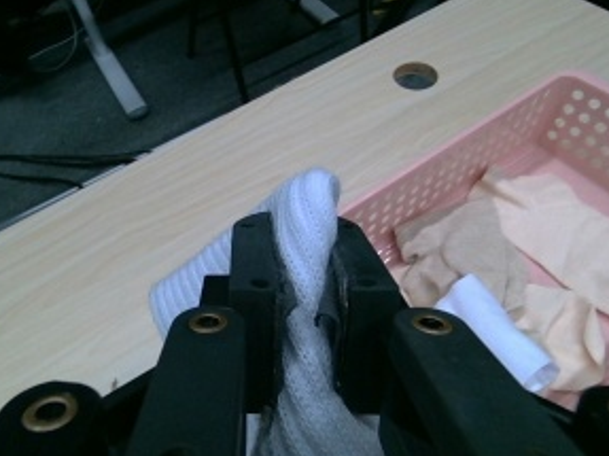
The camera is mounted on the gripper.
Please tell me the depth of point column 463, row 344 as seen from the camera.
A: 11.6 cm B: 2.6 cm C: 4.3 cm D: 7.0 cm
D: 7.0 cm
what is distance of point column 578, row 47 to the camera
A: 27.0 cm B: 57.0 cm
B: 57.0 cm
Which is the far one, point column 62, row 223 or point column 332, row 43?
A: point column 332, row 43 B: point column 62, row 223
A: point column 332, row 43
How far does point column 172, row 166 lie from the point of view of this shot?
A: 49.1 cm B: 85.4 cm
A: 49.1 cm
